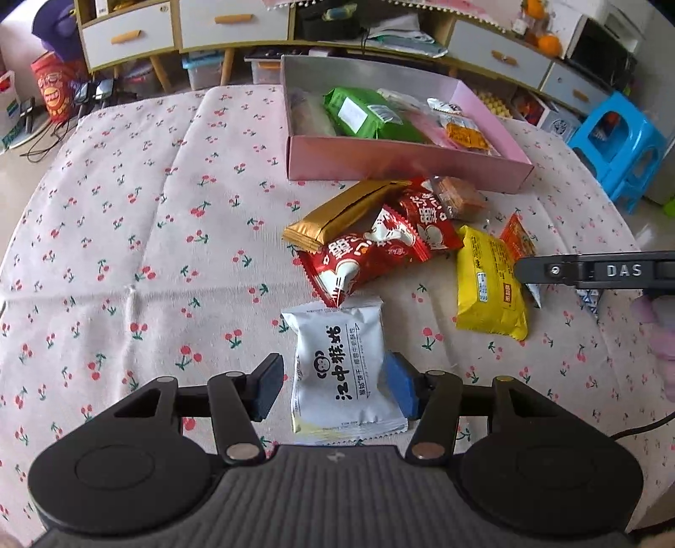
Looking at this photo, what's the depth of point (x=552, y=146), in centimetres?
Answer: 38
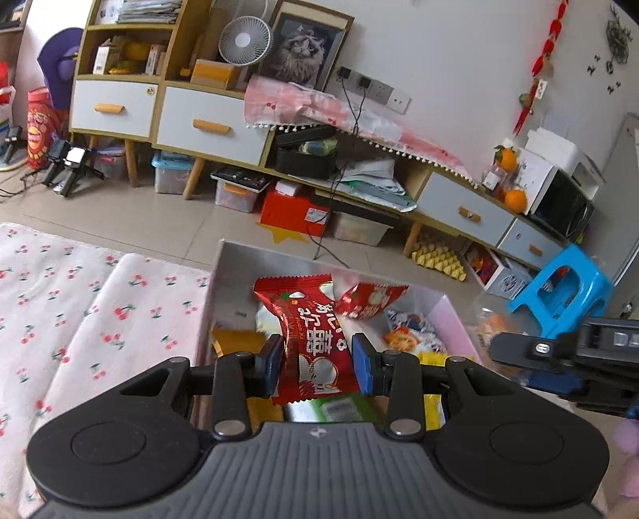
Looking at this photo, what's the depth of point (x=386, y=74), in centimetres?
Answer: 96
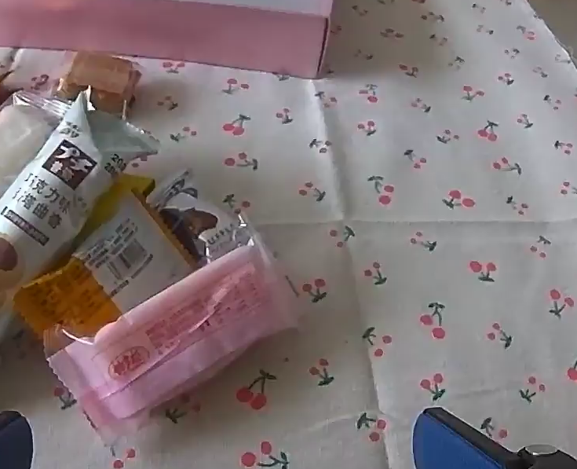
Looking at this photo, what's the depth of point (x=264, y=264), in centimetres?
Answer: 23
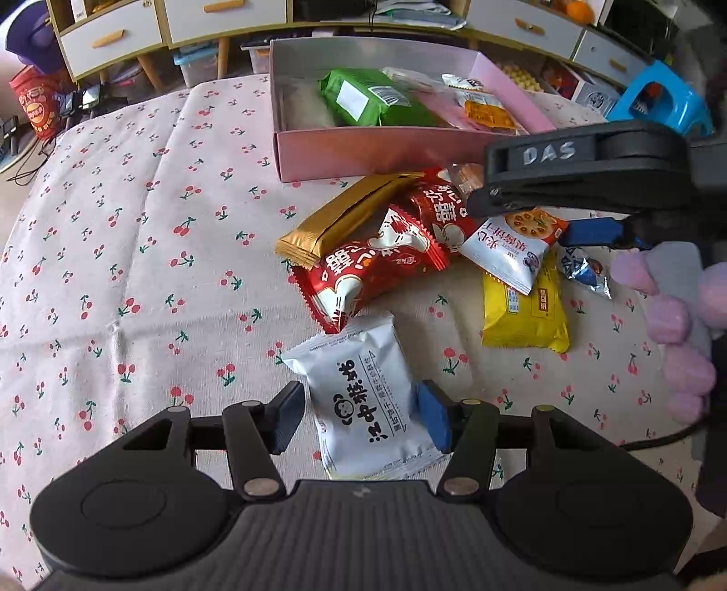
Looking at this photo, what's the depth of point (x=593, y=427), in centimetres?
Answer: 17
